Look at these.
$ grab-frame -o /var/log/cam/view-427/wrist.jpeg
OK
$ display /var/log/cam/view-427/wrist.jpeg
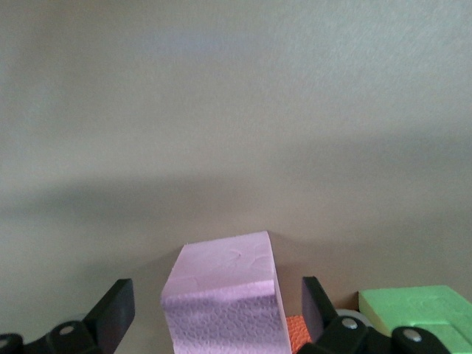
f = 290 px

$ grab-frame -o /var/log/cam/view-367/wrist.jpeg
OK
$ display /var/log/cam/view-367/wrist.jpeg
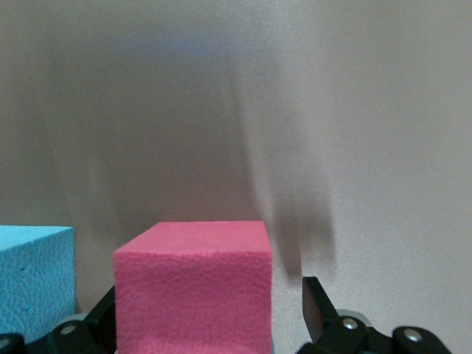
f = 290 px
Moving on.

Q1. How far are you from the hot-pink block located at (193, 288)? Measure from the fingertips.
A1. Right now, the hot-pink block located at (193, 288) is 0.066 meters from the gripper tips.

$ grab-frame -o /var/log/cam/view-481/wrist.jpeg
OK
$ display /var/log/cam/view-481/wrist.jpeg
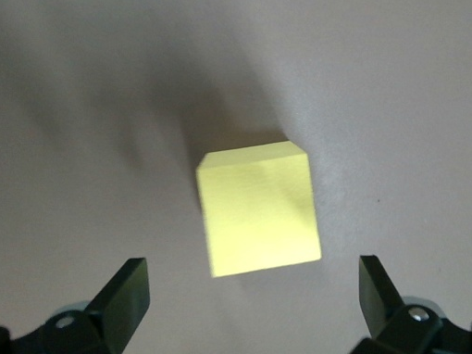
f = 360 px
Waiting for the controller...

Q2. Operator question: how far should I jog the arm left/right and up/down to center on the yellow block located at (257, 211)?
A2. To point right at the yellow block located at (257, 211), I need to shift 0.000 meters to the right and 0.013 meters up.

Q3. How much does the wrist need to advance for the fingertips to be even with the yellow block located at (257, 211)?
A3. Along the tool axis, the yellow block located at (257, 211) sits beyond the tool tip by 0.033 meters.

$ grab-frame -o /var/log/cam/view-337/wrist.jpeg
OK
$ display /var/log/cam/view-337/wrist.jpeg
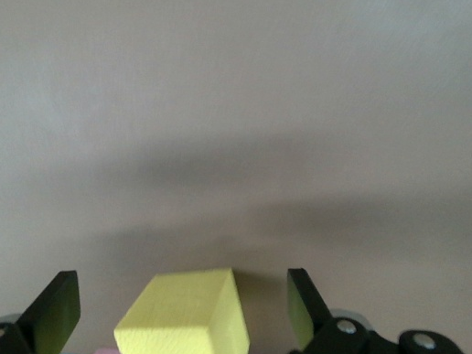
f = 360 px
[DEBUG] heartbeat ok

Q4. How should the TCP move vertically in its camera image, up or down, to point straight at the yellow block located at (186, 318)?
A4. To point straight at the yellow block located at (186, 318), the robot's hand shifts in its camera picture down.

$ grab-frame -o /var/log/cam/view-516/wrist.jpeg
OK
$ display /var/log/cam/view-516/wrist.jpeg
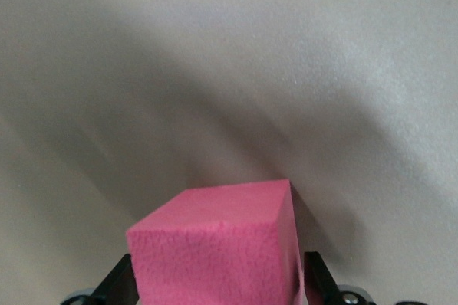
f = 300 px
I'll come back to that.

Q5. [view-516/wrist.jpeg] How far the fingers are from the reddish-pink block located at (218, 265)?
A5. The straight-line distance between the gripper tips and the reddish-pink block located at (218, 265) is 0.063 meters.

